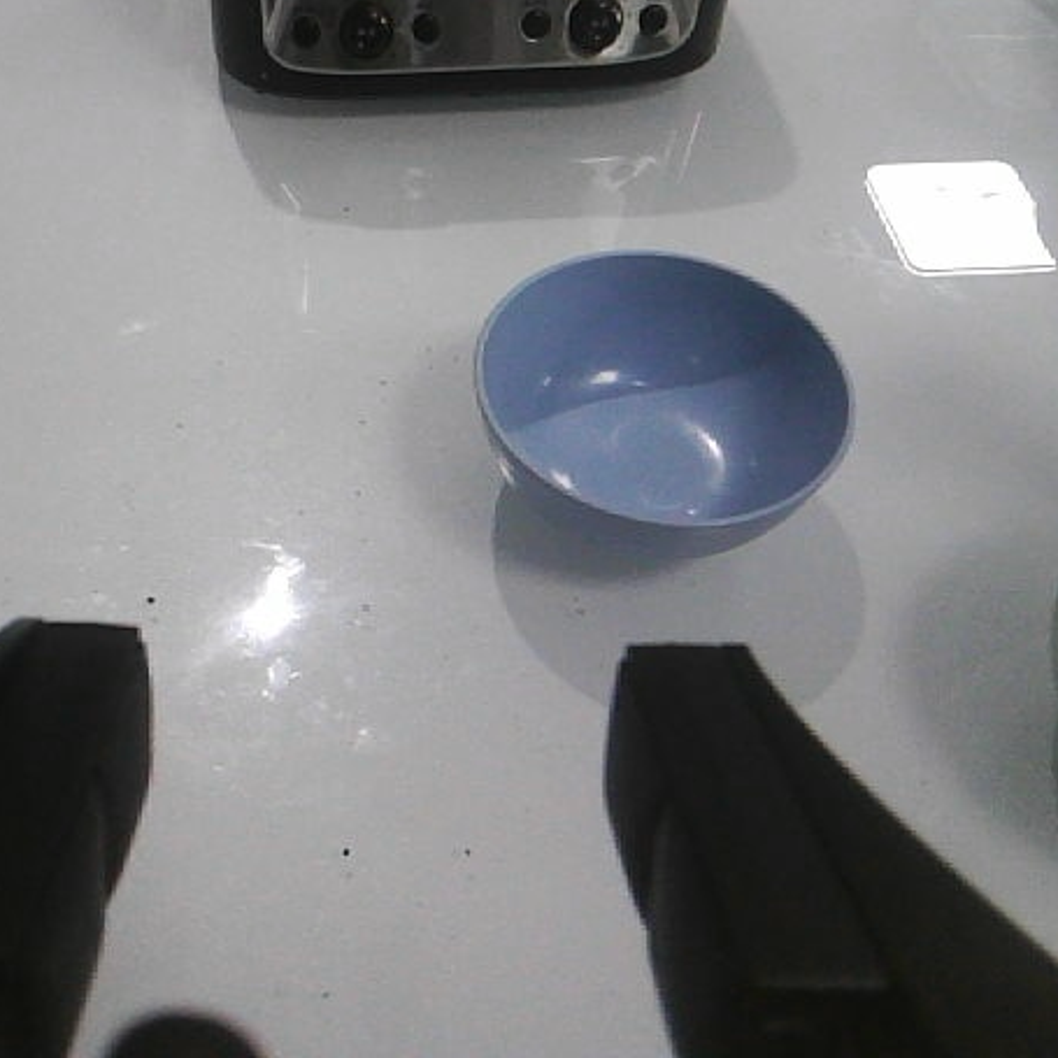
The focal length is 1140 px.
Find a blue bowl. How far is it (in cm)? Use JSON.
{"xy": [666, 408], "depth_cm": 46.5}
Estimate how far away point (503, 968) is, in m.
0.34
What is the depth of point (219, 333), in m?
0.50
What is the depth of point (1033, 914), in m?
0.35
